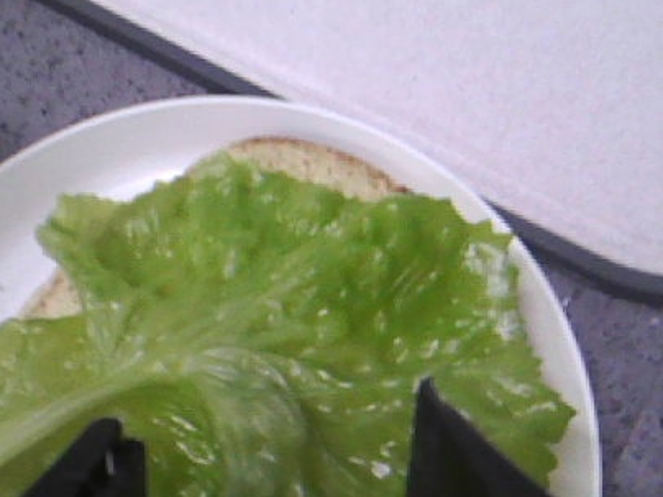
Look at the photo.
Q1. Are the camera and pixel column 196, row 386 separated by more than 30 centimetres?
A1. No

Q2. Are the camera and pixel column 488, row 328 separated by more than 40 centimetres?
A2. No

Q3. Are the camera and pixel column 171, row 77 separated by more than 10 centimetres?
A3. Yes

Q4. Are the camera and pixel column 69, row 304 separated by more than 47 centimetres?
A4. No

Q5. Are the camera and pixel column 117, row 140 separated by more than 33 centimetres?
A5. No

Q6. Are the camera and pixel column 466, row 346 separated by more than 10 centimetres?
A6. Yes

